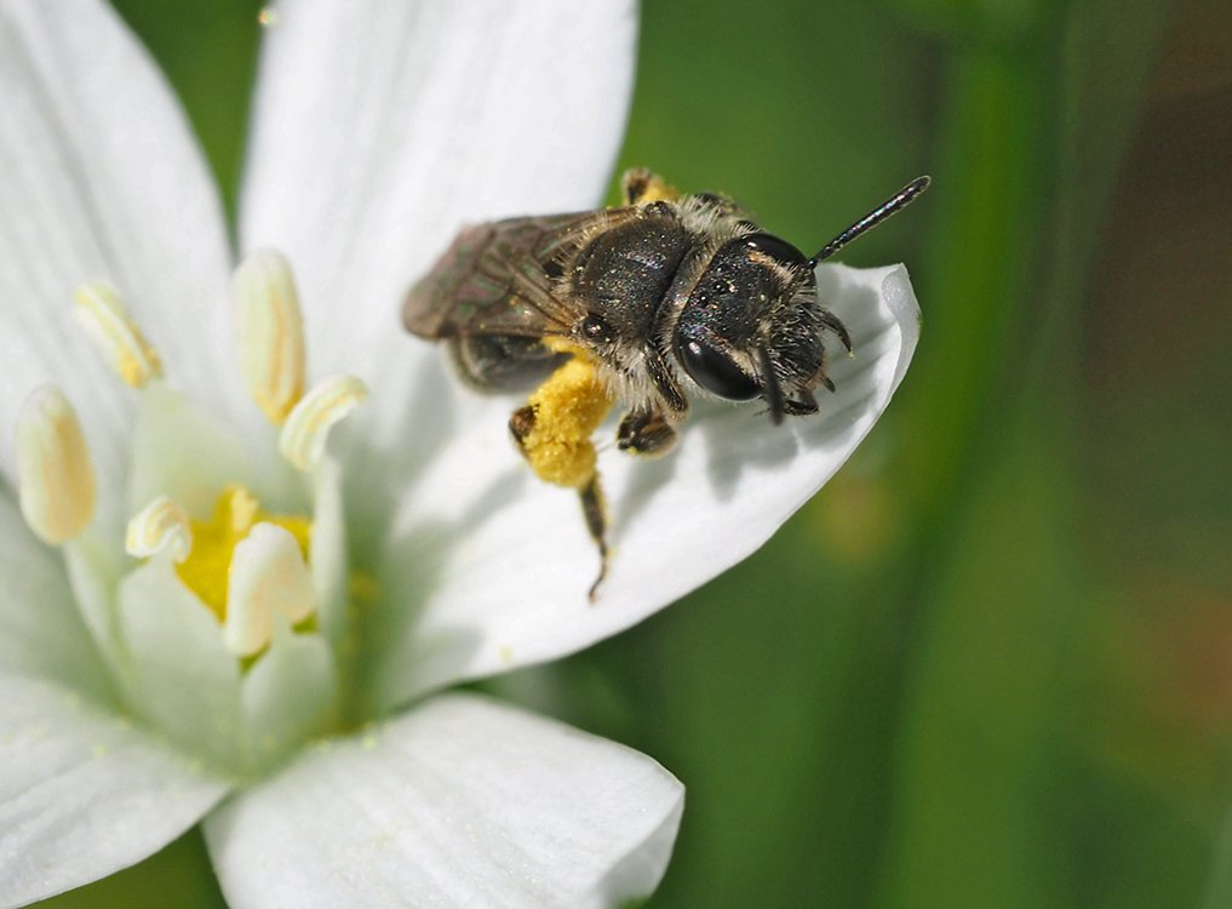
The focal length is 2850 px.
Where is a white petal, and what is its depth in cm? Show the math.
Location: (660, 513)
Edges: (387, 661), (916, 339)
Size in the image = sqrt((916 - 387)^2 + (661 - 339)^2) = 619 px
Real size: about 1.1 cm
Distance from the camera = focal length * real size / size in the image = 2850 * 1.1 / 619 = 5.1 cm
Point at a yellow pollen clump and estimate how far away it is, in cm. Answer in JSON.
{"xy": [566, 423], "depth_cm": 5.1}
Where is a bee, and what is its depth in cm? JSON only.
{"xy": [632, 321], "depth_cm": 4.9}
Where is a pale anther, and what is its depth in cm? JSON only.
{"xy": [270, 332], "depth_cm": 5.5}
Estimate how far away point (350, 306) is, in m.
0.058
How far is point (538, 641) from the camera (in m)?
0.053
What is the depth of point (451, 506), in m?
0.056
